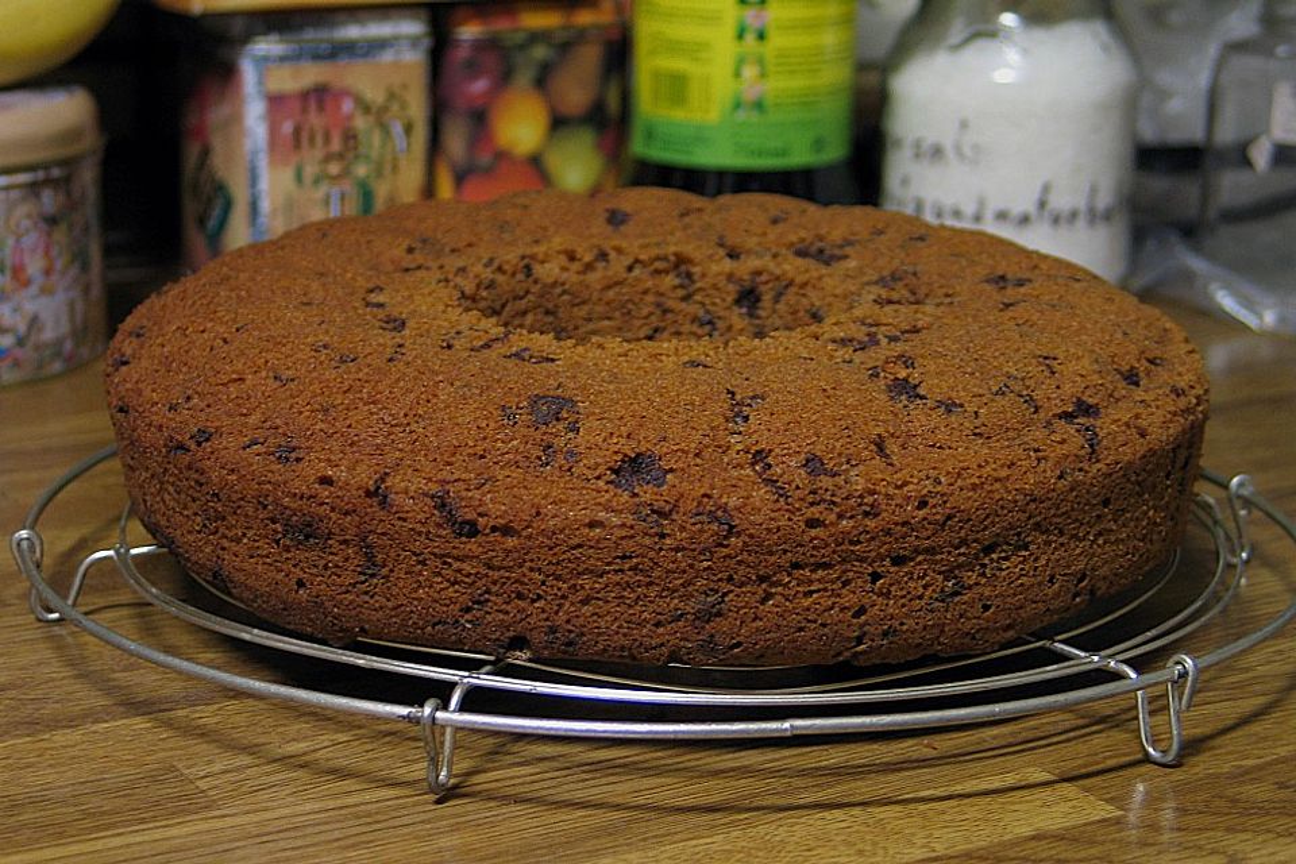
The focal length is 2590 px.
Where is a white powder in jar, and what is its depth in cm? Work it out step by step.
Location: (1019, 138)
Endpoints: (887, 103), (1133, 168)
Apparent size = sqrt((1133 - 887)^2 + (168 - 103)^2) = 254 px
True size: about 8.6 cm
Depth = focal length * true size / apparent size = 2590 * 8.6 / 254 = 87.7 cm
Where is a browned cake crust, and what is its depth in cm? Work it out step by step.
Location: (658, 432)
Endpoints: (115, 416), (1192, 440)
Apparent size = sqrt((1192 - 115)^2 + (440 - 416)^2) = 1077 px
True size: about 24.8 cm
Depth = focal length * true size / apparent size = 2590 * 24.8 / 1077 = 59.6 cm
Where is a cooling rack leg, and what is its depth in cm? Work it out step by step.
Location: (444, 735)
Endpoints: (429, 789), (462, 678)
Apparent size = sqrt((462 - 429)^2 + (789 - 678)^2) = 116 px
True size: about 2.5 cm
Depth = focal length * true size / apparent size = 2590 * 2.5 / 116 = 55.8 cm
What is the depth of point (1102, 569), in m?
0.60
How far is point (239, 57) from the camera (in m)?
0.85
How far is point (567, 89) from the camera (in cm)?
91.5
